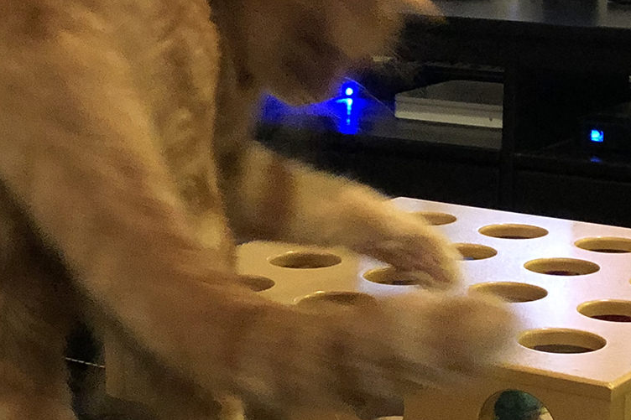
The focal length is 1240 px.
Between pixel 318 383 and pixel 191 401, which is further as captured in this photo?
pixel 191 401

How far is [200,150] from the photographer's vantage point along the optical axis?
0.59 m

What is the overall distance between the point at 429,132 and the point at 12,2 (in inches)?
81.4

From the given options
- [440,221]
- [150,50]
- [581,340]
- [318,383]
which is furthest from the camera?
[440,221]

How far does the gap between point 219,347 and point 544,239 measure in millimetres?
679

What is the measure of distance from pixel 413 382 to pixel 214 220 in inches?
6.6

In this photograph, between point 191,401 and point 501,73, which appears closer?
point 191,401

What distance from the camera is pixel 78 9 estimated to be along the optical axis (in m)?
0.54

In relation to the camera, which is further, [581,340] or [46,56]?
[581,340]

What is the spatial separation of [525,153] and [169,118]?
191 centimetres

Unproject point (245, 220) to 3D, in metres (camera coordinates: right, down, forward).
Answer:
(-0.04, 0.01, 0.73)

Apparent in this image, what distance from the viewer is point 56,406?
66 cm

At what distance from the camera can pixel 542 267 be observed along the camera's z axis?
107 cm

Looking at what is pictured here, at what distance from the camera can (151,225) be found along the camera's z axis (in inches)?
20.5

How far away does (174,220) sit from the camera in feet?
1.73

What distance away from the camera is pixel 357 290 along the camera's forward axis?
947 millimetres

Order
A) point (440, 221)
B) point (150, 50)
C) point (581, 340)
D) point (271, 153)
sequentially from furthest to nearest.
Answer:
point (440, 221) > point (581, 340) > point (271, 153) > point (150, 50)

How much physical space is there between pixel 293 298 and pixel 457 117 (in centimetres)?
172

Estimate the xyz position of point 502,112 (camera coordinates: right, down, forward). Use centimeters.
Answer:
(38, -20, 253)

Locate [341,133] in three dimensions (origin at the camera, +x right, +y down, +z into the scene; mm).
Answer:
(56, -160, 2596)

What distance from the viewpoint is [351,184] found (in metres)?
0.77

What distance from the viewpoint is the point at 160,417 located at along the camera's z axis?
24.0 inches

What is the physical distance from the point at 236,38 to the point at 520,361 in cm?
31
